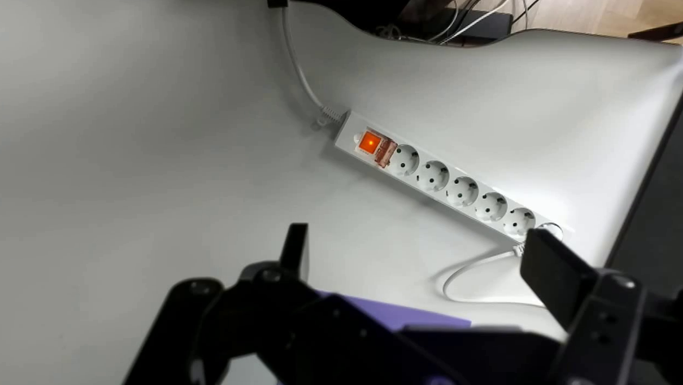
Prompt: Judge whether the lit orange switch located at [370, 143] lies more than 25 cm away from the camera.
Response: yes

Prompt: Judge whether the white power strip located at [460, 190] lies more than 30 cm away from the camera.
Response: yes

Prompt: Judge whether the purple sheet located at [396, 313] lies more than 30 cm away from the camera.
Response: yes

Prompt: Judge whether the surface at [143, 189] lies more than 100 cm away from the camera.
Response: no

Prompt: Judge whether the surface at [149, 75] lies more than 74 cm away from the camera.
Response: no

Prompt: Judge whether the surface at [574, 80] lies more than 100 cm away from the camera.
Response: no

